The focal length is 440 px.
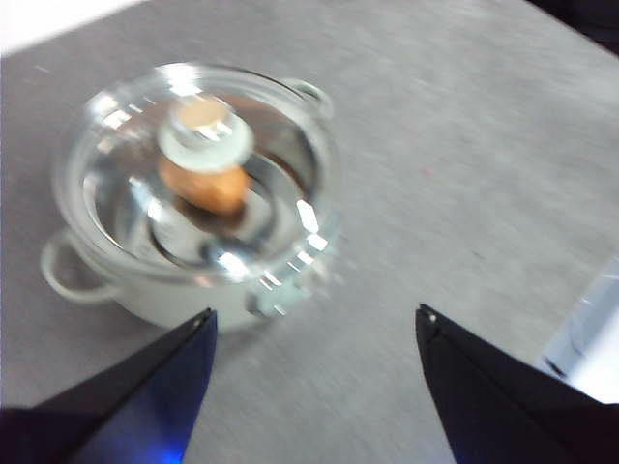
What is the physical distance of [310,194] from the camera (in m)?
0.423

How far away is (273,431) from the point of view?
0.415 m

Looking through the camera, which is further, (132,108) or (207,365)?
(132,108)

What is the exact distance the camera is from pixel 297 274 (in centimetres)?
39.5

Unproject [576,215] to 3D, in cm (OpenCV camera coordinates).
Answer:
(33.8, -2.3, 57.4)

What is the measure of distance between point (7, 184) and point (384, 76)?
0.530 m

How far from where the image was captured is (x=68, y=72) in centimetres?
62.3

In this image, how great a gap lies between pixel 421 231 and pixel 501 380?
46.5 cm

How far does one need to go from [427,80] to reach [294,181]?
0.334 m

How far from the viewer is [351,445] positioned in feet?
1.362

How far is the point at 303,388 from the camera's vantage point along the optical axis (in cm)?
43.6

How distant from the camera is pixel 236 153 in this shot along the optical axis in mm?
366

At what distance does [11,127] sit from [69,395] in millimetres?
619

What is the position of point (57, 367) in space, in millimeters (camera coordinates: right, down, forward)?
(-250, 131, 426)

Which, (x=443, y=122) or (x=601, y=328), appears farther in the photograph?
(x=443, y=122)

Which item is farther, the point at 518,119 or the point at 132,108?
the point at 518,119

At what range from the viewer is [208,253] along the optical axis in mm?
440

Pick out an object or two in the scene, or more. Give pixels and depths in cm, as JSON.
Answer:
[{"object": "potato", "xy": [204, 187], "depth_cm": 42.6}, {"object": "knob", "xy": [205, 135], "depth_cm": 34.8}, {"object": "pot", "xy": [185, 295], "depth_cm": 36.5}]
